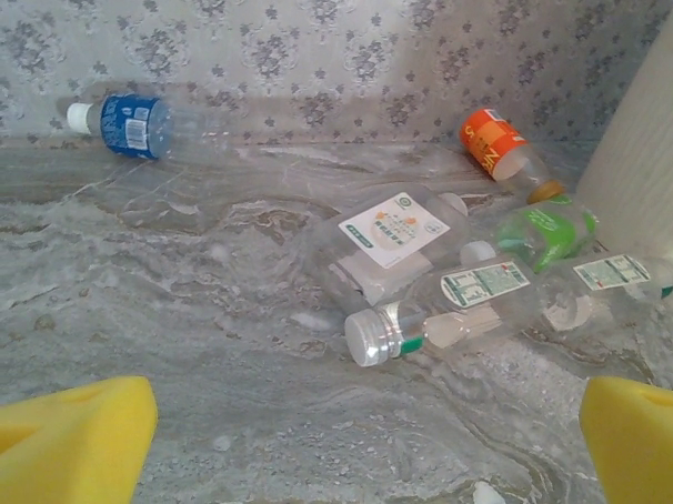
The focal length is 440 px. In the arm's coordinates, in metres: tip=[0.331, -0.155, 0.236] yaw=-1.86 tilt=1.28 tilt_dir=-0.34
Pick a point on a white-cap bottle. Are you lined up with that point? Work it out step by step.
White-cap bottle: pixel (444, 305)
Going straight down, the gripper lands: below the image
Offset right in the image ≈ 0.086 m
Offset up in the image ≈ 0.162 m
Image right, in the arm's axes = (cos(yaw), sin(yaw)) = (cos(-1.86), sin(-1.86)) = (-0.285, -0.958)
Image up, in the arm's axes = (-sin(yaw), cos(yaw)) = (0.958, -0.285)
Move = offset right · image right + offset up · image up = 0.086 · (-0.285, -0.958) + 0.162 · (0.958, -0.285) = (0.131, -0.129) m
Target = tip + move = (0.331, -0.155) + (0.131, -0.129) = (0.462, -0.284) m
Distance to move = √(0.131² + (-0.129)²) = 0.184 m
Lined up (within 0.02 m)? 0.184 ≥ 0.02, so no
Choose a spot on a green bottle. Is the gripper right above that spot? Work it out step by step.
Green bottle: pixel (544, 237)
Going straight down, the gripper lands: below the image
Offset right in the image ≈ 0.194 m
Offset up in the image ≈ 0.255 m
Image right, in the arm's axes = (cos(yaw), sin(yaw)) = (cos(-1.86), sin(-1.86)) = (-0.285, -0.958)
Image up, in the arm's axes = (-sin(yaw), cos(yaw)) = (0.958, -0.285)
Move = offset right · image right + offset up · image up = 0.194 · (-0.285, -0.958) + 0.255 · (0.958, -0.285) = (0.189, -0.259) m
Target = tip + move = (0.331, -0.155) + (0.189, -0.259) = (0.520, -0.414) m
Distance to move = √(0.189² + (-0.259)²) = 0.321 m
Lined up (within 0.02 m)? 0.321 ≥ 0.02, so no
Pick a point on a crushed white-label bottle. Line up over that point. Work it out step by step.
Crushed white-label bottle: pixel (389, 232)
Going straight down, the gripper lands: below the image
Offset right in the image ≈ 0.048 m
Offset up in the image ≈ 0.240 m
Image right, in the arm's axes = (cos(yaw), sin(yaw)) = (cos(-1.86), sin(-1.86)) = (-0.285, -0.958)
Image up, in the arm's axes = (-sin(yaw), cos(yaw)) = (0.958, -0.285)
Move = offset right · image right + offset up · image up = 0.048 · (-0.285, -0.958) + 0.240 · (0.958, -0.285) = (0.216, -0.114) m
Target = tip + move = (0.331, -0.155) + (0.216, -0.114) = (0.547, -0.269) m
Distance to move = √(0.216² + (-0.114)²) = 0.244 m
Lined up to begin with (within 0.02 m)? 0.244 ≥ 0.02, so no
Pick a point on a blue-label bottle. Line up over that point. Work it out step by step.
Blue-label bottle: pixel (139, 124)
Going straight down, the gripper lands: below the image
Offset right in the image ≈ -0.204 m
Offset up in the image ≈ 0.348 m
Image right, in the arm's axes = (cos(yaw), sin(yaw)) = (cos(-1.86), sin(-1.86)) = (-0.285, -0.958)
Image up, in the arm's axes = (-sin(yaw), cos(yaw)) = (0.958, -0.285)
Move = offset right · image right + offset up · image up = -0.204 · (-0.285, -0.958) + 0.348 · (0.958, -0.285) = (0.392, 0.096) m
Target = tip + move = (0.331, -0.155) + (0.392, 0.096) = (0.723, -0.059) m
Distance to move = √(0.392² + 0.096²) = 0.404 m
Lined up to begin with (within 0.02 m)? 0.404 ≥ 0.02, so no
